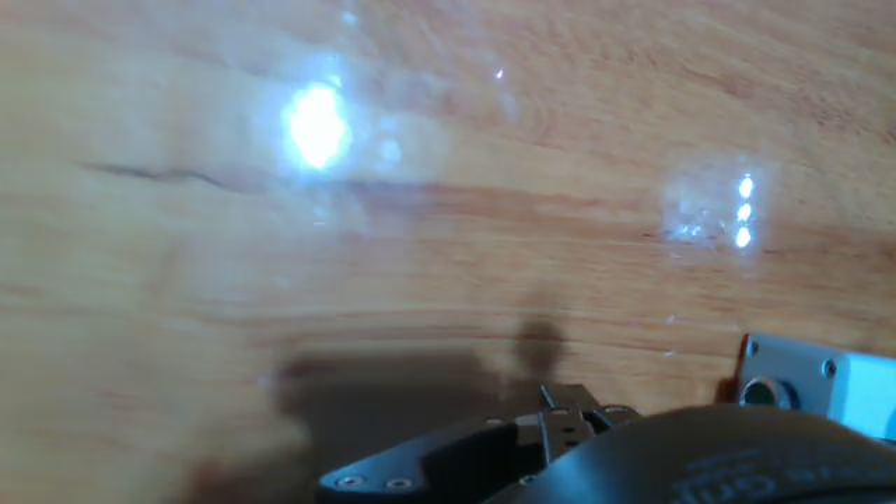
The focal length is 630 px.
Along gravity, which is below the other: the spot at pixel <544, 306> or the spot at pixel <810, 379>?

The spot at pixel <544, 306>.

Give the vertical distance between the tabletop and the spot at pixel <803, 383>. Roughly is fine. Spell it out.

Five centimetres.

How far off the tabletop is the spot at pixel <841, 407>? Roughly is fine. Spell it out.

Seven centimetres.

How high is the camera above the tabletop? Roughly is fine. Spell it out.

Thirty-one centimetres.

